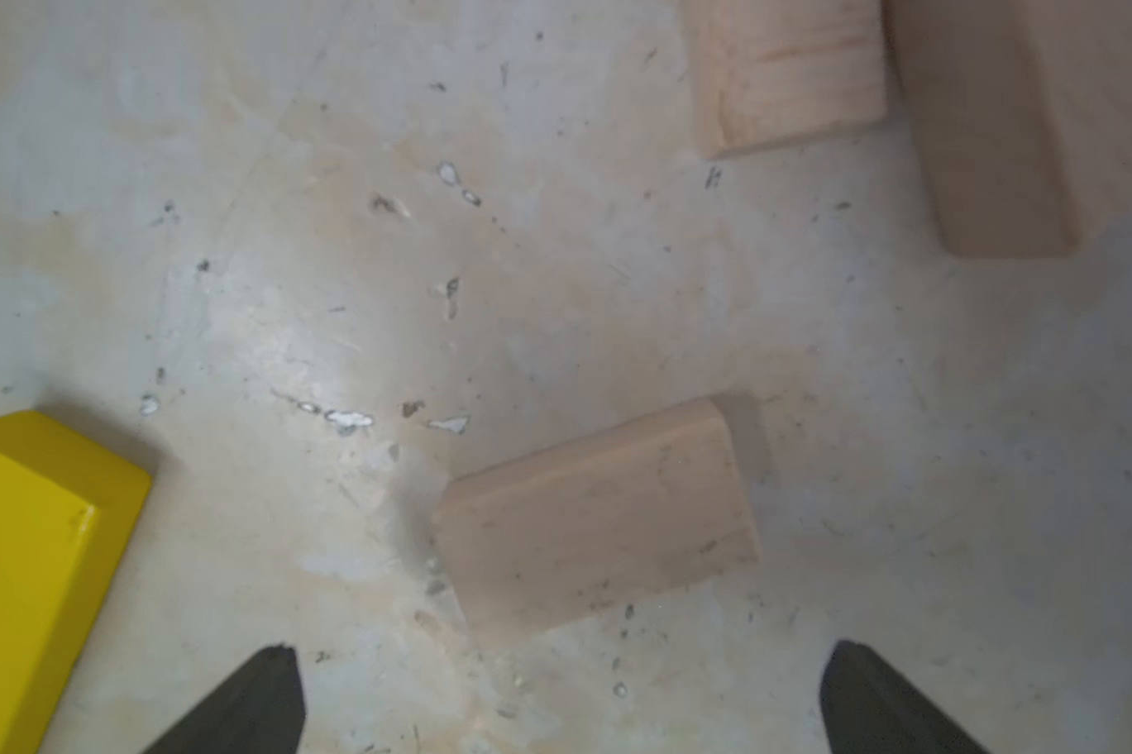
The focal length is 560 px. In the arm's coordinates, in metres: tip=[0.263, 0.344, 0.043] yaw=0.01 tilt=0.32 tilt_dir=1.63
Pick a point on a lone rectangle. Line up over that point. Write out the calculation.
Lone rectangle: pixel (596, 519)
Going straight down, the gripper lands at: (573, 595)
Offset right in the image ~ 0.004 m
Offset up in the image ~ 0.015 m
Image right, in the arm's axes = (cos(yaw), sin(yaw)) = (cos(0.01), sin(0.01)) = (1.000, 0.010)
Image up, in the arm's axes = (-sin(yaw), cos(yaw)) = (-0.010, 1.000)
Move = offset right * image right + offset up * image up = 0.004 * (1.000, 0.010) + 0.015 * (-0.010, 1.000) = (0.004, 0.015) m
New position = tip + move = (0.263, 0.344) + (0.004, 0.015) = (0.267, 0.359) m
Distance to move = sqrt(0.004**2 + 0.015**2) = 0.016 m
Already lined up (within 0.02 m)? 0.016 < 0.02, so yes
